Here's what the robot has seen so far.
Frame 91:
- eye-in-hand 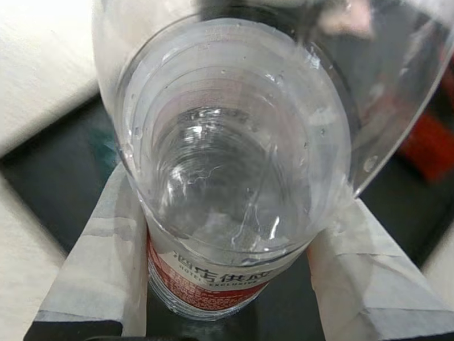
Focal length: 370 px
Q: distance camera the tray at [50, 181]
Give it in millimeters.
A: 257
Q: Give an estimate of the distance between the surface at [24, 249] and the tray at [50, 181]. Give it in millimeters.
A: 51
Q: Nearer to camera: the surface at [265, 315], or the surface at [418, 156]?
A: surface at [265, 315]
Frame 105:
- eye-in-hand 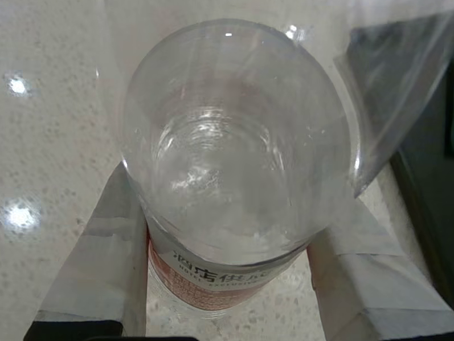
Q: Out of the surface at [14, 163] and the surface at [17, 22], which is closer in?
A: surface at [14, 163]
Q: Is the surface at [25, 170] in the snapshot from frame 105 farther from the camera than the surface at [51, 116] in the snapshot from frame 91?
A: No.
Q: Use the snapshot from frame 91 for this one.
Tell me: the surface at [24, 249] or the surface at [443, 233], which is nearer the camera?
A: surface at [24, 249]
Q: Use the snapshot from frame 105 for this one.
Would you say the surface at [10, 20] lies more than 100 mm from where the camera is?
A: Yes.
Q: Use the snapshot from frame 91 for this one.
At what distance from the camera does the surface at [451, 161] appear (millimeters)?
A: 275
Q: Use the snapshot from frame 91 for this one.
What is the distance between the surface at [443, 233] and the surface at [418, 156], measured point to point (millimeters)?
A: 55
